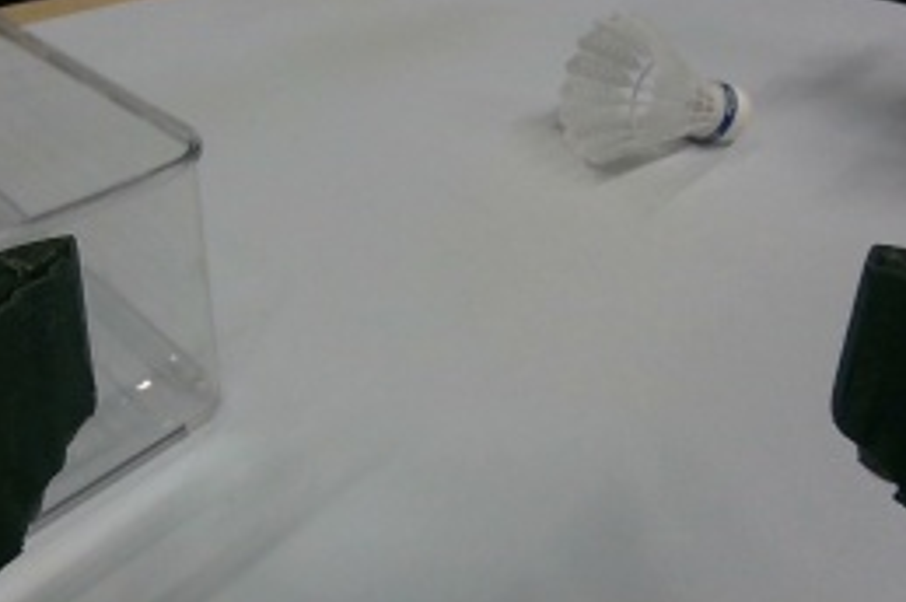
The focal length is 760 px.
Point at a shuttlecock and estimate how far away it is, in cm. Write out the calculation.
Location: (641, 106)
Edge pixels: (606, 162), (681, 56)
Apparent size = sqrt((681 - 606)**2 + (162 - 56)**2) = 130 px
Physical size ~ 5.2 cm
Distance = focal length * physical size / apparent size = 760 * 5.2 / 130 = 30.4 cm
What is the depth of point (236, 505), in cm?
18.0
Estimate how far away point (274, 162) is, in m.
0.311
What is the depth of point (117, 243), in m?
0.150
